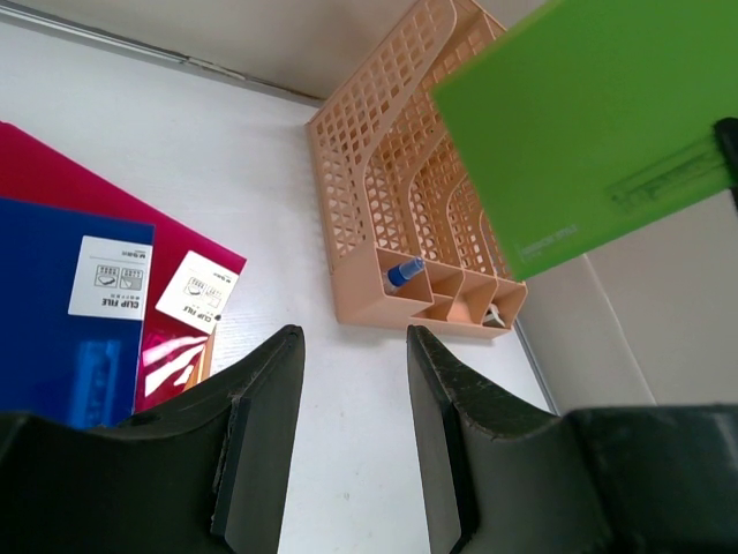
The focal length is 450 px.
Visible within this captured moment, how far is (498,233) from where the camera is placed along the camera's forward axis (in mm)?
451

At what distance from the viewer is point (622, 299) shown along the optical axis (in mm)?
768

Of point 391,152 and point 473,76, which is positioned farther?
point 391,152

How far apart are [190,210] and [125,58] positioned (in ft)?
0.67

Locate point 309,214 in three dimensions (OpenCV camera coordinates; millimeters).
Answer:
(-84, -93, 604)

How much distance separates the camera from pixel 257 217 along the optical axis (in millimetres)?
543

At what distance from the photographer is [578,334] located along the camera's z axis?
32.42 inches

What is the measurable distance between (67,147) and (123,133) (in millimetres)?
62

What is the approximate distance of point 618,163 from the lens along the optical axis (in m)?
0.40

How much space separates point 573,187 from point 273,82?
0.49m

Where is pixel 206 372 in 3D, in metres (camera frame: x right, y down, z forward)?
(-0.153, 0.082, 0.417)

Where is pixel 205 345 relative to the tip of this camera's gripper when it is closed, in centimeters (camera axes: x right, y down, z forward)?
(-14.5, 4.0, 25.8)

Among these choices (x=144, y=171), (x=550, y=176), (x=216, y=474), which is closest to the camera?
(x=216, y=474)

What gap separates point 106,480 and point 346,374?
1.617ft

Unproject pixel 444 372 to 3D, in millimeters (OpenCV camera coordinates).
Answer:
(16, 19, 99)

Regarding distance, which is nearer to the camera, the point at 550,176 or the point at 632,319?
the point at 550,176

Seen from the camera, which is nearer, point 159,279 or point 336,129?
point 159,279

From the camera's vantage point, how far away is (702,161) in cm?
37.0

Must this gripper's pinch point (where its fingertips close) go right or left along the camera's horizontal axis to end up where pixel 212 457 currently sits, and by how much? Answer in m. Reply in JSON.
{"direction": "left", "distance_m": 0.017}

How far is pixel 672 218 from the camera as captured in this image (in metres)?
0.71

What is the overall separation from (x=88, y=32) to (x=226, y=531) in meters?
0.61

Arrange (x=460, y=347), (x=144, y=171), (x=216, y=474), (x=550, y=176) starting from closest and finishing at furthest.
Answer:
1. (x=216, y=474)
2. (x=550, y=176)
3. (x=144, y=171)
4. (x=460, y=347)

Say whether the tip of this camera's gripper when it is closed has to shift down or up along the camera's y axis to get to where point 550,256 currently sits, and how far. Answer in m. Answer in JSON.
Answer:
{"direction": "up", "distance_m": 0.041}

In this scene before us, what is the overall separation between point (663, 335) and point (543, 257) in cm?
44.4

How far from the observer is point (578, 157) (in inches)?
16.38

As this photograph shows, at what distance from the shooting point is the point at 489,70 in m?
0.45

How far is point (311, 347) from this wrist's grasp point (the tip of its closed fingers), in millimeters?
375
